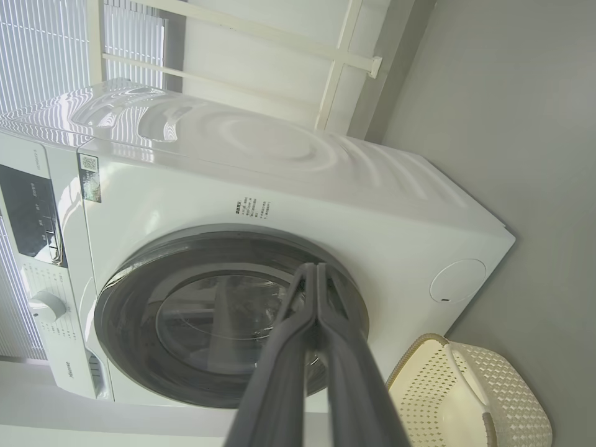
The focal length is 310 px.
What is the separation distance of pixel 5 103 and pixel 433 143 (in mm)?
1453

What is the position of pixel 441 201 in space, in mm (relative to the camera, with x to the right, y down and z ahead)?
(266, -41, 555)

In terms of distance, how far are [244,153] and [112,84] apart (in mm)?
362

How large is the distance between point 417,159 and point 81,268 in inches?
29.44

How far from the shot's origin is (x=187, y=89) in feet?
3.594

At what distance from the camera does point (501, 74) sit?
61.4 cm

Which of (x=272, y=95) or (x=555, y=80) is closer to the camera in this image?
(x=555, y=80)

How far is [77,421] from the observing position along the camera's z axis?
5.223ft

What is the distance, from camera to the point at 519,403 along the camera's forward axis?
40.2 cm

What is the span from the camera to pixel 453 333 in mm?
623

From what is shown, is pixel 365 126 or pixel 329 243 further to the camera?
pixel 365 126

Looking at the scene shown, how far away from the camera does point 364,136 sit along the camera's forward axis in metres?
1.111

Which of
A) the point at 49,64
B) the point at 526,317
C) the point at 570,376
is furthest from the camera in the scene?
the point at 49,64

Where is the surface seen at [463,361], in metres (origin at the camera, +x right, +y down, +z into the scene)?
(0.248, 0.207, 0.443)

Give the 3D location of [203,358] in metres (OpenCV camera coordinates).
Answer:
(-0.197, 0.282, 0.636)

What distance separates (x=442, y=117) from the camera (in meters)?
0.803

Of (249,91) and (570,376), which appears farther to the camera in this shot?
(249,91)

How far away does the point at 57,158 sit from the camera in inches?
15.19

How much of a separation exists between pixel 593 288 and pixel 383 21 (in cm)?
106.1

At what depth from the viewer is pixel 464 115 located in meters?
0.716

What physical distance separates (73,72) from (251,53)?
620 mm

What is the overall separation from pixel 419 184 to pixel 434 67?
1.635ft

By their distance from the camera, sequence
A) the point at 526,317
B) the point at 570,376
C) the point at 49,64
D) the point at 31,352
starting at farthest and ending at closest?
1. the point at 31,352
2. the point at 49,64
3. the point at 526,317
4. the point at 570,376
